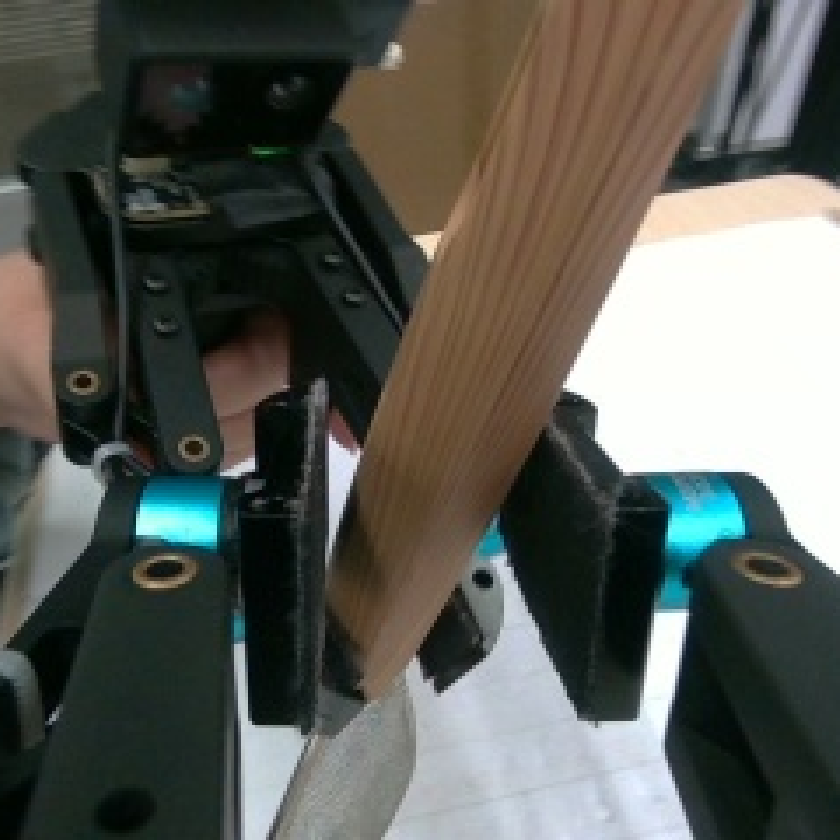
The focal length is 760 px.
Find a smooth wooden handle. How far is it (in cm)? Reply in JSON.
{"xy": [621, 57], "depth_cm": 6.2}
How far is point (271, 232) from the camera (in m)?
0.160
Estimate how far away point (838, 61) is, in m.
1.119
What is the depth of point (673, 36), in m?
0.062
